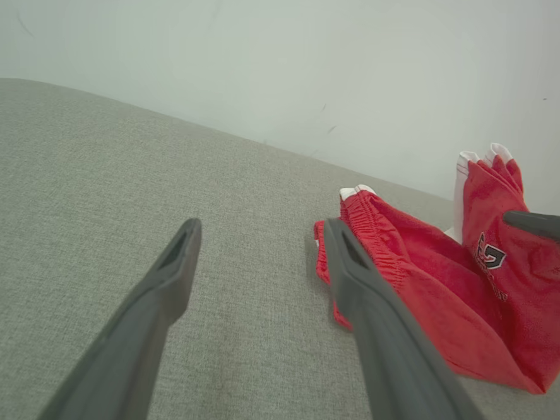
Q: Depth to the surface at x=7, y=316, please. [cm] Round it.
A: 15 cm.
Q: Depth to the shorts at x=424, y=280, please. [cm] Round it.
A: 22 cm.
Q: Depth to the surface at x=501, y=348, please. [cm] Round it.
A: 22 cm.
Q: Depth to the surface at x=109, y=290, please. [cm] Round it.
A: 18 cm.
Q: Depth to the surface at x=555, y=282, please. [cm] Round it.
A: 22 cm.
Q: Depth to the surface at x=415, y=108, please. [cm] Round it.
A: 58 cm.
